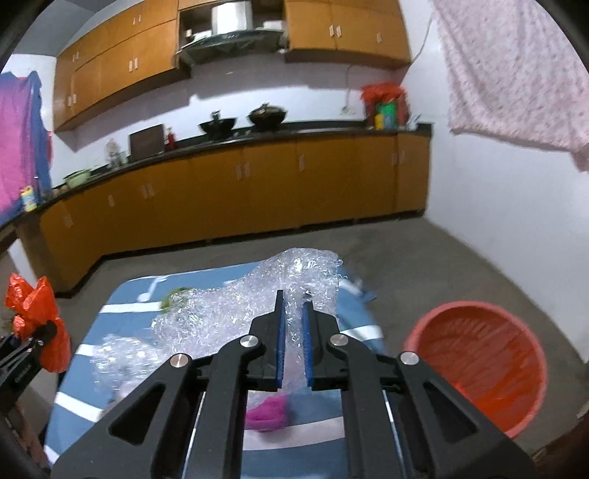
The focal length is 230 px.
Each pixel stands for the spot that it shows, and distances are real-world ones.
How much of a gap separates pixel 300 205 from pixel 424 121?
4.333 ft

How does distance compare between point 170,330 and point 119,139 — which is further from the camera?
point 119,139

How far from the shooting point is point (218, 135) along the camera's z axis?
1545 mm

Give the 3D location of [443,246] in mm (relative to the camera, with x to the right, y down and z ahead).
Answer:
(1073, 41, 1402)

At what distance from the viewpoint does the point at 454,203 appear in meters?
1.43

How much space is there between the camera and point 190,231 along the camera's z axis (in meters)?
1.61

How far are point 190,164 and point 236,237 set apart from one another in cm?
68.9

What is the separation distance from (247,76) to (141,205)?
1.43 metres

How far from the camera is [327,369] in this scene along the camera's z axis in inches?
2.73

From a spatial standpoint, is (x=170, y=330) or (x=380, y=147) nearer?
(x=170, y=330)

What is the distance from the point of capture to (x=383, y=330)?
0.87 metres

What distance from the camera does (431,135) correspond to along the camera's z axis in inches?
58.84

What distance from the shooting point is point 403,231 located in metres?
1.65

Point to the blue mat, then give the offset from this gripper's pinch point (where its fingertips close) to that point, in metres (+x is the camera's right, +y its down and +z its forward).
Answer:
[353,313], offset (0.093, 0.080, 0.215)

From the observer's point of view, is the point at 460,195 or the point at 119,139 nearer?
the point at 460,195

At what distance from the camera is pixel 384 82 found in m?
1.73

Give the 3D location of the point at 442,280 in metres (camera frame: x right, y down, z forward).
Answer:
(0.839, 0.225, 1.089)

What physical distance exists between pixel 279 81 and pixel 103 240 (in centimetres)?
212.7
